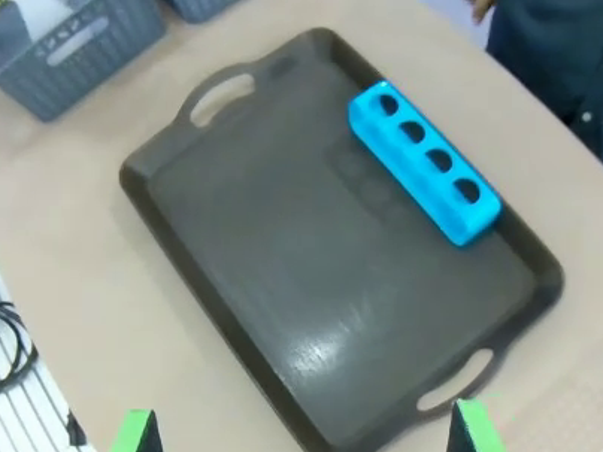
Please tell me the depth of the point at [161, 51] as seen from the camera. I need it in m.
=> About 0.646 meters.
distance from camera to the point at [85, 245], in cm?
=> 56.8 centimeters or so.
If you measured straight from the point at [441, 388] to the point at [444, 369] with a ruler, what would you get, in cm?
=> About 1.9 centimeters.
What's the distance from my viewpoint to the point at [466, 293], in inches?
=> Looks like 19.3 inches.
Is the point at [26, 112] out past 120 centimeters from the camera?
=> No
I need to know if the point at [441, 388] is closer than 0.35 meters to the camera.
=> No
